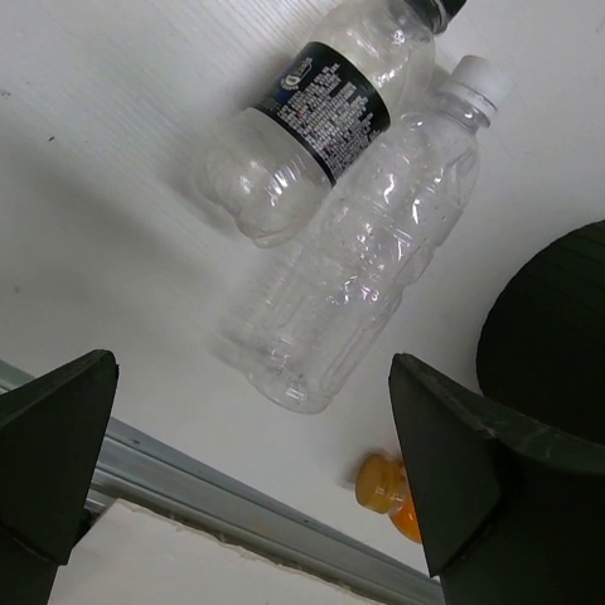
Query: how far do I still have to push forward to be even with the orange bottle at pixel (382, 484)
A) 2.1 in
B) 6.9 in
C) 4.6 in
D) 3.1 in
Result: A) 2.1 in
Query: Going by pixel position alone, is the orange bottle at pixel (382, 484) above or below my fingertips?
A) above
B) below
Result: B) below
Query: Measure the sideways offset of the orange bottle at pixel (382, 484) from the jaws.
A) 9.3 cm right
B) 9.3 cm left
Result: A) 9.3 cm right
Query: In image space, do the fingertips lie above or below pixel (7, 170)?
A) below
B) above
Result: A) below
